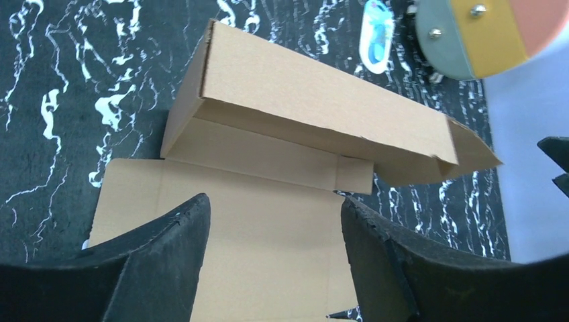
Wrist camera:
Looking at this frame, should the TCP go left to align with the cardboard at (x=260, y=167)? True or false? True.
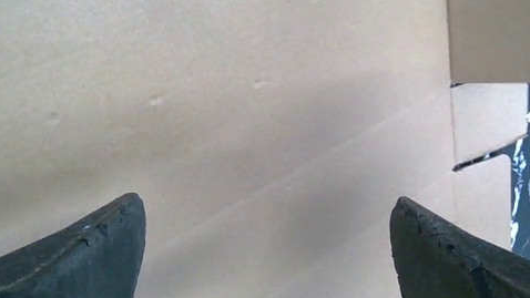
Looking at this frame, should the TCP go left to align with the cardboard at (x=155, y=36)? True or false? True.
